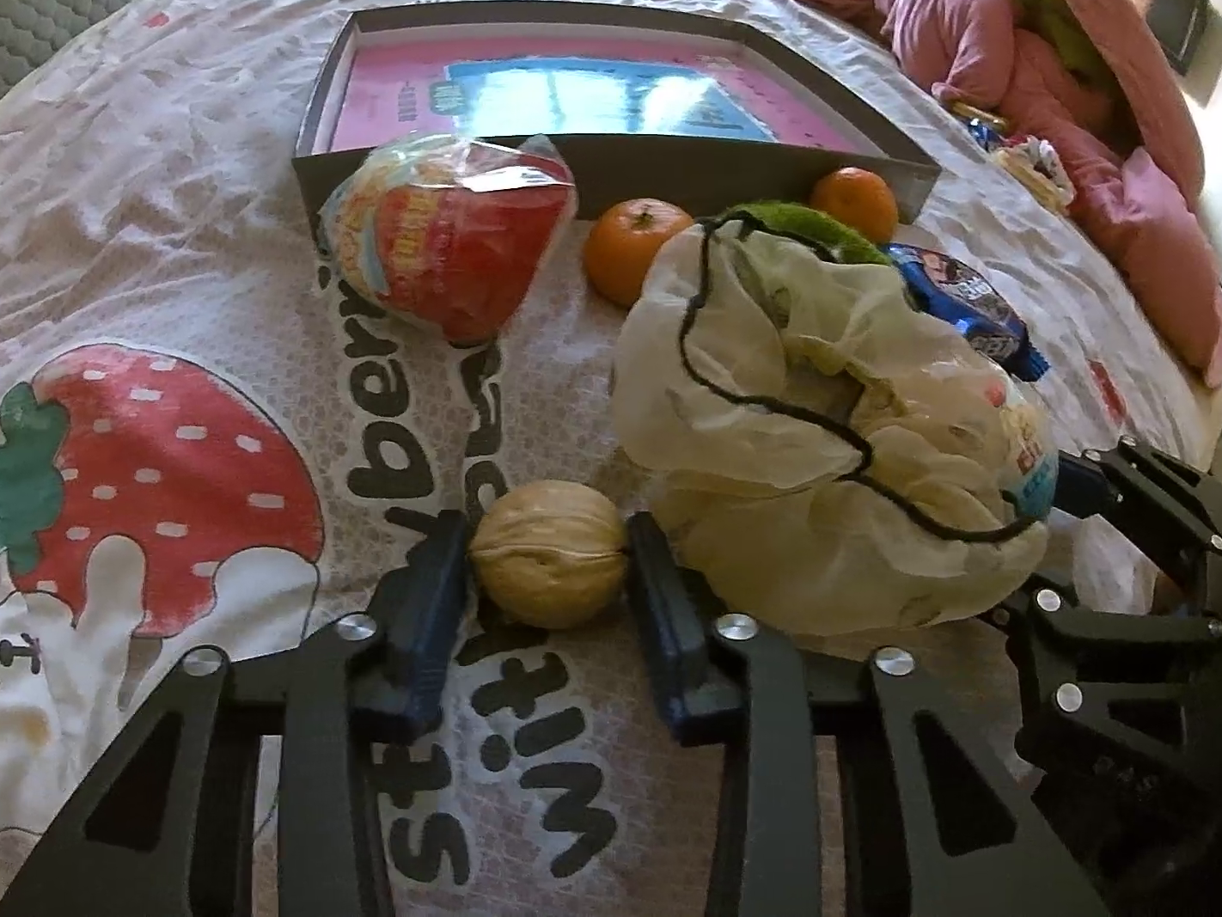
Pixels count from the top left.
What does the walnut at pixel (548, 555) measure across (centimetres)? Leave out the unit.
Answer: 3.2
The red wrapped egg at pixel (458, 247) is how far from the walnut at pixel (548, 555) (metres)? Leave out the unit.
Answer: 0.071
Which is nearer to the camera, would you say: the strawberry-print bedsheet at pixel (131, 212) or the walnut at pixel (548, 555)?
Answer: walnut
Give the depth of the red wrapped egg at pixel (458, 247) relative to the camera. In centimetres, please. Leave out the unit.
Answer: 11.8
